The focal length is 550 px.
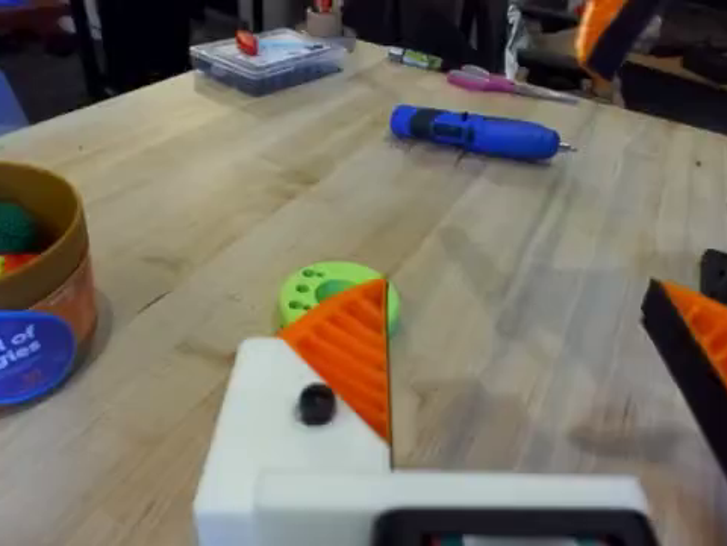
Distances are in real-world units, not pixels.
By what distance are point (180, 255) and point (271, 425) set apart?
343 mm

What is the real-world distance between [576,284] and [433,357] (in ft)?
0.560

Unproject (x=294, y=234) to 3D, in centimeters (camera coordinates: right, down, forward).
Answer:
(-6.2, -3.5, 50.5)

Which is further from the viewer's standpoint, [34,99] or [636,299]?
[34,99]

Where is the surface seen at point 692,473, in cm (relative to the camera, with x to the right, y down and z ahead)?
(20.6, 12.5, 33.4)

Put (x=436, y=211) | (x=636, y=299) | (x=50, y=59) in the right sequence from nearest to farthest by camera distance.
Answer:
(x=636, y=299) → (x=436, y=211) → (x=50, y=59)

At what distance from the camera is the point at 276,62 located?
2.518 feet

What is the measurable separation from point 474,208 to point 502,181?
79 mm

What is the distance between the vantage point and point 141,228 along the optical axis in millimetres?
489

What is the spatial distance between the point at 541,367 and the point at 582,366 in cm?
3.3

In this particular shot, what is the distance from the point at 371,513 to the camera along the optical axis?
120 mm

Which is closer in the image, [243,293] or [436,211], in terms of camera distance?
[243,293]

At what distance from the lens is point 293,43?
33.02 inches

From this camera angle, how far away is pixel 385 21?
67.73 inches

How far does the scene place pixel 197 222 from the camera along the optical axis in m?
0.506

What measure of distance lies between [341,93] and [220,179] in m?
0.307

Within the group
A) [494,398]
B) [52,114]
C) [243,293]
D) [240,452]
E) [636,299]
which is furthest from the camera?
[52,114]

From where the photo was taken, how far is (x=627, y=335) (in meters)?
0.434

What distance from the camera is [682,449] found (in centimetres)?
34.8

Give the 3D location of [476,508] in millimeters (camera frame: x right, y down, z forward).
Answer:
(24, 50, 117)

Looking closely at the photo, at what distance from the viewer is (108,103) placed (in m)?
0.693

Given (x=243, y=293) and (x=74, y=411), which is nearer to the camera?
(x=74, y=411)

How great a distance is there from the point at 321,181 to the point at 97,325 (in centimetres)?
27.5
